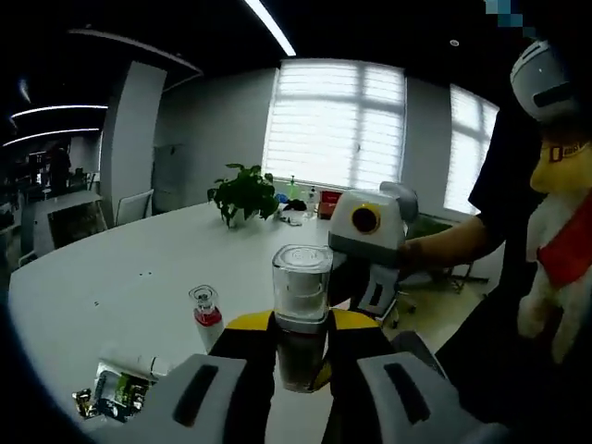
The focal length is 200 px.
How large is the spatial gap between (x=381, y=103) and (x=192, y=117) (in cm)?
291.6

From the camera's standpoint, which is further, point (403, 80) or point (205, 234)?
point (403, 80)

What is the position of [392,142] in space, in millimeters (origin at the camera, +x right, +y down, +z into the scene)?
(1151, -980, 2113)

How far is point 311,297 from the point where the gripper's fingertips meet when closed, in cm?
3.7

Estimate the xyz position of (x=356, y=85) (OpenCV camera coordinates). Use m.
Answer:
(0.731, -1.772, 2.029)

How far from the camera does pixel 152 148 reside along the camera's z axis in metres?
2.170

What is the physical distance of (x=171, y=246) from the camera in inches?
26.85

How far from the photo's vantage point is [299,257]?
0.098 metres

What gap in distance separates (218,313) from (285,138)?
248.7 cm

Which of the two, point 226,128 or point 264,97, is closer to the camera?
point 264,97

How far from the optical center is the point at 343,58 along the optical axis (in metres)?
1.919

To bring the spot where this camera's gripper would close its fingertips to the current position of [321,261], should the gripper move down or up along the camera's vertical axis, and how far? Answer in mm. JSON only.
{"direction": "up", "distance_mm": 30}

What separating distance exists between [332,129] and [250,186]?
175.4 centimetres

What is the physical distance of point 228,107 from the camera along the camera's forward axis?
243.4cm

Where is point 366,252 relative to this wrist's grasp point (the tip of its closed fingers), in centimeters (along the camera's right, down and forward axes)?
(6.8, -1.9, 6.0)

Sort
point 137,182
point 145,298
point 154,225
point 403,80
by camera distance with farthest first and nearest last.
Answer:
point 137,182 > point 403,80 > point 154,225 > point 145,298

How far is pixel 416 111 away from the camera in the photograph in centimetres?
187.2

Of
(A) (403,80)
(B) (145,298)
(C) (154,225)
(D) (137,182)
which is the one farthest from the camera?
(D) (137,182)

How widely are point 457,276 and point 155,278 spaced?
126.13 inches

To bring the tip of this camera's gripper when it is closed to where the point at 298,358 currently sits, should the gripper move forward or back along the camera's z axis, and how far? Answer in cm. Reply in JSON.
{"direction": "back", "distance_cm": 2.2}

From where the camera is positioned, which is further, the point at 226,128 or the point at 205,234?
the point at 226,128

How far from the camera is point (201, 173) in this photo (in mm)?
2742

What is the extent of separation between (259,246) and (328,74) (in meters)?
2.490

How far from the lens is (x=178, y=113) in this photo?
263.8cm

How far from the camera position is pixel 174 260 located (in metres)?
0.590

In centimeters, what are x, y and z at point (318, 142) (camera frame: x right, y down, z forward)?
(22.9, -99.3, 233.4)
